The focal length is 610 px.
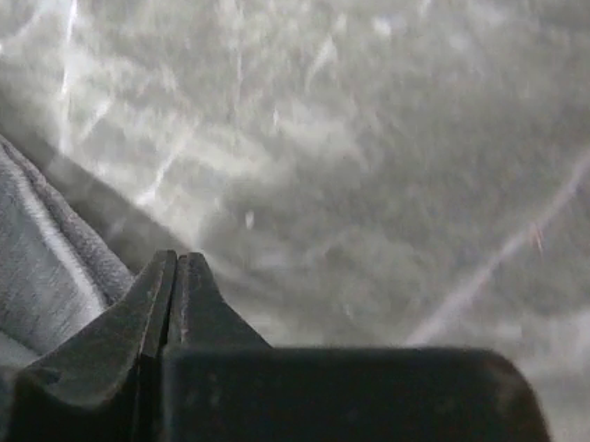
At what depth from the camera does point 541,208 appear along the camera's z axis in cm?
14.9

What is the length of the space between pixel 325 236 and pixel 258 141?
0.030 m

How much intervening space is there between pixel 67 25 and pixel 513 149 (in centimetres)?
11.7

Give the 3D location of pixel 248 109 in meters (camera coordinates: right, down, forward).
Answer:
(-0.012, -0.028, 0.153)

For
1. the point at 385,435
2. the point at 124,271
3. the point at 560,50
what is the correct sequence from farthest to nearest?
the point at 124,271, the point at 560,50, the point at 385,435

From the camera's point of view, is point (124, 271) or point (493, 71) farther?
point (124, 271)

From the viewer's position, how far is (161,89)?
6.10 inches

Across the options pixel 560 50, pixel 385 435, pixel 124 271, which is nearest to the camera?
pixel 385 435

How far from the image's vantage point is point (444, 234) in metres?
0.154

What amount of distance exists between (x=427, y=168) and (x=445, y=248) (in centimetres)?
2.0

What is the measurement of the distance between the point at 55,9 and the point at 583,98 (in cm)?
13.2

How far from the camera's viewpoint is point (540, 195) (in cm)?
14.9

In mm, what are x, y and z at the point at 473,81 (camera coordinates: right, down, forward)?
(40, -32, 145)

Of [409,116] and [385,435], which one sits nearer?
[385,435]

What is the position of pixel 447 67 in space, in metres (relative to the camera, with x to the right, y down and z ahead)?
(0.034, -0.036, 0.145)

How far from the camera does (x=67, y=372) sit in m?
0.073

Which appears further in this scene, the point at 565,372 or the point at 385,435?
the point at 565,372

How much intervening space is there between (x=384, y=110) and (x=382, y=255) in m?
0.036

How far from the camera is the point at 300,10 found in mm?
146

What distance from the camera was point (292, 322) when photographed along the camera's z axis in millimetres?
164

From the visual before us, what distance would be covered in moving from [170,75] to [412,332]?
0.296 feet

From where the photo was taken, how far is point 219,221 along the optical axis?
0.528ft

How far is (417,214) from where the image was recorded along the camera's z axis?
0.153 metres
